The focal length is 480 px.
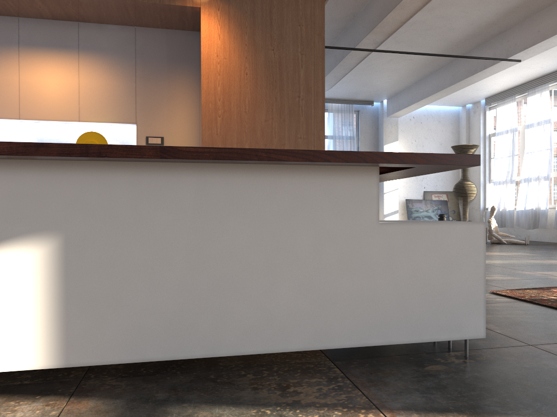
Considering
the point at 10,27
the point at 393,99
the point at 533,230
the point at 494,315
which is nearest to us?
the point at 494,315

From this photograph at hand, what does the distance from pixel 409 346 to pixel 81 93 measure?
3.60 m

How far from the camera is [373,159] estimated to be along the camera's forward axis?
2.02 metres

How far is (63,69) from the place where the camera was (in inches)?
169

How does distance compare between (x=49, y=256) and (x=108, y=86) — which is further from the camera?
(x=108, y=86)

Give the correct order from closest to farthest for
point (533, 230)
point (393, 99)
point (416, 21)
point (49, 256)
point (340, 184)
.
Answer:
point (49, 256) → point (340, 184) → point (416, 21) → point (533, 230) → point (393, 99)

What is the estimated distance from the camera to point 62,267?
1859mm

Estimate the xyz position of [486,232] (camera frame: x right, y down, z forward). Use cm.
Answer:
(438, 31, 1126)

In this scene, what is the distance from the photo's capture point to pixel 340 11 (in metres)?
7.75

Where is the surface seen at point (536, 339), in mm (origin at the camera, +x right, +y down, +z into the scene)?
(1318, 667, 2670)

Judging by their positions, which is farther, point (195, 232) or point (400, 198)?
point (400, 198)

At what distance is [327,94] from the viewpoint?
13.2 m

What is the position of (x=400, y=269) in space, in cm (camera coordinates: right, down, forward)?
(46, 23, 218)

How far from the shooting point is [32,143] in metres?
1.72

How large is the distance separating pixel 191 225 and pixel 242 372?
696 millimetres

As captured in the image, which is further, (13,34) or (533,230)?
(533,230)

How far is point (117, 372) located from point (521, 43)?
850cm

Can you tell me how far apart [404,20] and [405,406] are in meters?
6.40

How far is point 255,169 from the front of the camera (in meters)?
2.03

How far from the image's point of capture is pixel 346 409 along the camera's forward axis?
5.63 ft

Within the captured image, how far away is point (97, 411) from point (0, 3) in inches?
147

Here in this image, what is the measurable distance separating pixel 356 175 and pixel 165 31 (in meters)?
3.20

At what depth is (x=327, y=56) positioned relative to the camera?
31.4 feet
